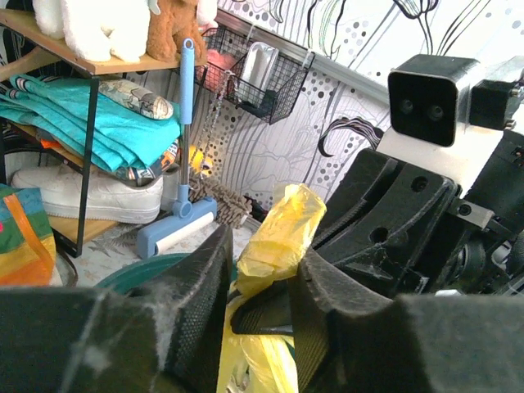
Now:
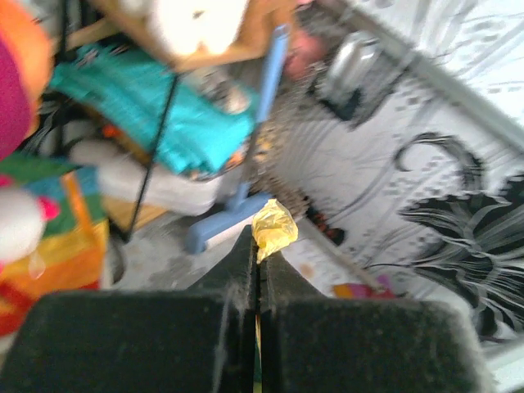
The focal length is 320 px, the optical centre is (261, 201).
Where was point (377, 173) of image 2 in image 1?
[308, 164]
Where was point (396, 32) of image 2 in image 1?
[292, 41]
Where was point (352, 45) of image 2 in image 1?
[256, 52]
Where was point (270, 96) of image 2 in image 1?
[190, 98]
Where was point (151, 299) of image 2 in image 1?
on the gripper
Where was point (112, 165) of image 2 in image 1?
[55, 186]
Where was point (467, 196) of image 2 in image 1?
hidden
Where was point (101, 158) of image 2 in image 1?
[44, 181]
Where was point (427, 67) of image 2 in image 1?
[324, 64]
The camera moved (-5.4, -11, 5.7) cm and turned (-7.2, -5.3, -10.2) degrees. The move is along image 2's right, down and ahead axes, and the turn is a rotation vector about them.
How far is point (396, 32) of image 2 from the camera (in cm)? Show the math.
Same point in image 1: (292, 41)
Lens distortion: small
Corrected for the turn = (292, 41) rotated by (7.2, 5.3, 10.2) degrees = (360, -5)
Disparity in y = -5 - 32 = -37 px
Pixels from centre = -5 - 201 = -206 px
Depth = (focal length · move down - pixels from centre · move ahead) / disparity = (320 · (-11) - (-206) · 5.7) / (-37) = (-3520 - (-1174.2)) / (-37) = -2345.8 / (-37) = 63.4 cm
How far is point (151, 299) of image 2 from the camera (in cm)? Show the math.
Same point in image 1: it moves with the camera, so can't triangulate
Depth ≈ 3.5 cm
